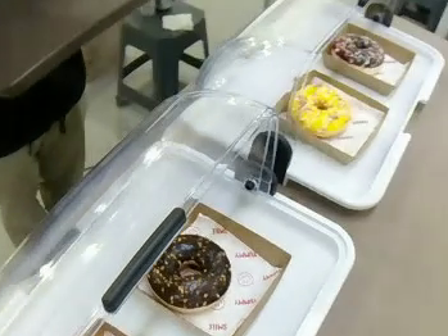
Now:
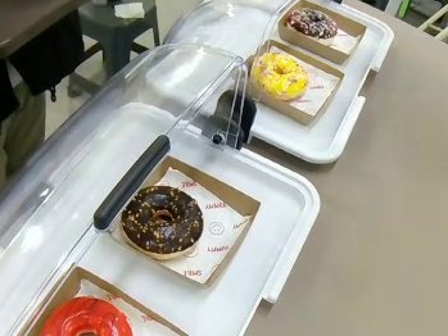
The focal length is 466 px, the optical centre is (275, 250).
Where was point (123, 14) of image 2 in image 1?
[171, 26]
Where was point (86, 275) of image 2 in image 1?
[109, 328]
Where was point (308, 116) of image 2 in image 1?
[348, 156]
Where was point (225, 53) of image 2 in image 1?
[253, 103]
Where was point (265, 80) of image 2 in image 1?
[304, 116]
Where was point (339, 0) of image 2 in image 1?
[387, 23]
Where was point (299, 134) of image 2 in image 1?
[338, 175]
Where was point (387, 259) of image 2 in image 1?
[421, 314]
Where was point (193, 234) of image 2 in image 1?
[219, 288]
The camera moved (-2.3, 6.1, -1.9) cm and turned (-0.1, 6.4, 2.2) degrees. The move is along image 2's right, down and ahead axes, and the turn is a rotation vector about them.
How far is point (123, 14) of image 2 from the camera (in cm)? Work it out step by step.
In image 1: (171, 26)
Lens distortion: too large to triangulate
Estimated depth ≈ 142.7 cm
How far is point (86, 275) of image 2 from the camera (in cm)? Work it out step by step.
In image 1: (109, 328)
Lens distortion: too large to triangulate
Estimated depth ≈ 44.8 cm
